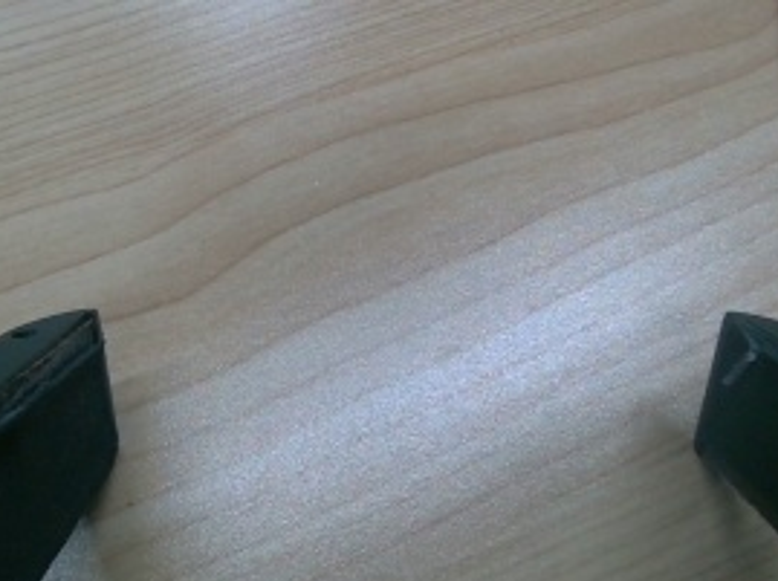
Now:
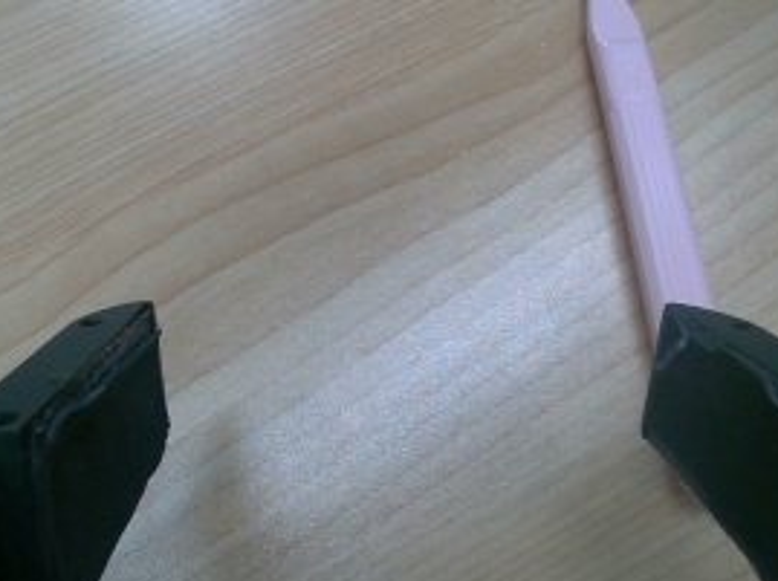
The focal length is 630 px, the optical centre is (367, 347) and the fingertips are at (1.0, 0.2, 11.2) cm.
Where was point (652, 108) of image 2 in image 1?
out of view
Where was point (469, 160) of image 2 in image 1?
[654, 118]
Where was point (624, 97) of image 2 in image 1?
out of view
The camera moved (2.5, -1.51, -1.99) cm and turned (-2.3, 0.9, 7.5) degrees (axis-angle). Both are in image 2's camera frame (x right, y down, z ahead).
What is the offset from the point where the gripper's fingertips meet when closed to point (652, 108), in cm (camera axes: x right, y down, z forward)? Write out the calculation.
In image 1: out of view, so can't triangulate
Estimated depth ≈ 13.9 cm
Right of the camera = (x - centre x) × depth / focal length = (652 - 367) × 13.9 / 630 = 6.3 cm
Down from the camera = (y - centre y) × depth / focal length = (108 - 347) × 13.9 / 630 = -5.3 cm
Offset = (right, down, depth) - fingertips = (6.3, -5.3, 13.9) - (1.0, 0.2, 11.2) = (5.3, -5.5, 2.7) cm
Between the fingers? no
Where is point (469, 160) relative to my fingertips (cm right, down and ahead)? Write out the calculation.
In image 1: (654, 118)
Lens distortion: small
Without the rotation = (654, 118) rotated by (2.3, -0.9, -7.5) degrees = (613, 55)
Shift in x = 613 - 469 = 144 px
Pixels from centre = 613 - 367 = 246 px
Depth = (focal length × move right - pixels from centre × move ahead) / shift = (630 × 2.5 - 246 × (-1.99)) / 144 = (1575 - (-489.54)) / 144 = 2064.54 / 144 = 14.3 cm
Right of the camera = (x - centre x) × depth / focal length = (469 - 367) × 14.3 / 630 = 2.3 cm
Down from the camera = (y - centre y) × depth / focal length = (160 - 347) × 14.3 / 630 = -4.2 cm
Offset = (right, down, depth) - fingertips = (2.3, -4.2, 14.3) - (1.0, 0.2, 11.2) = (1.3, -4.4, 3.1) cm
Between the fingers? no
